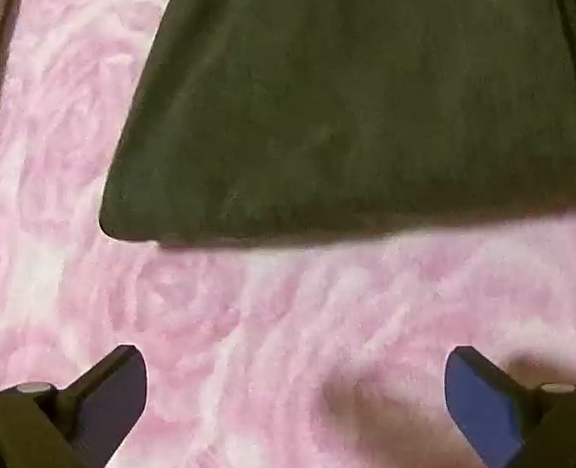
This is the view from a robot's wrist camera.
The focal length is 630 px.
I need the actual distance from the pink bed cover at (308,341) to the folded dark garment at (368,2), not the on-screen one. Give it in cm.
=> ~12.1 cm
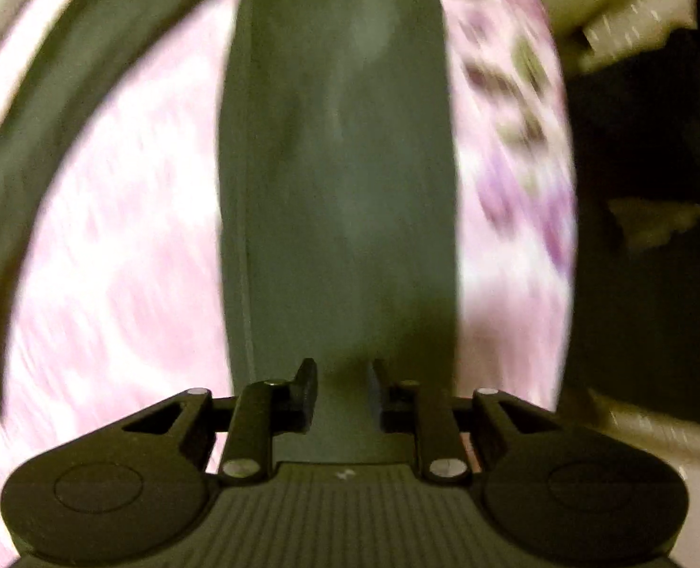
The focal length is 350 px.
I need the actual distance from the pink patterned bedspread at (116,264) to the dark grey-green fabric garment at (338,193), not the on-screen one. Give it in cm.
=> ~17.8 cm
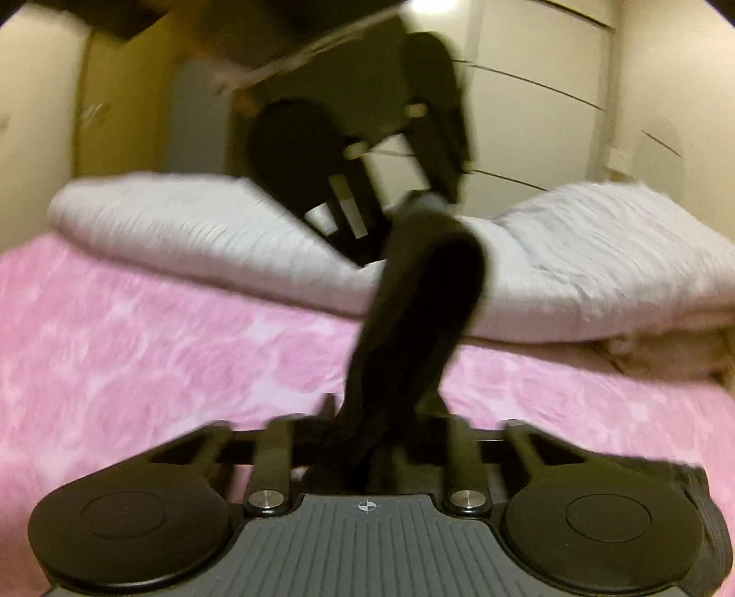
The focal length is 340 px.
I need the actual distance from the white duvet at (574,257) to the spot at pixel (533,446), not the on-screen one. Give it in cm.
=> ~61.1 cm
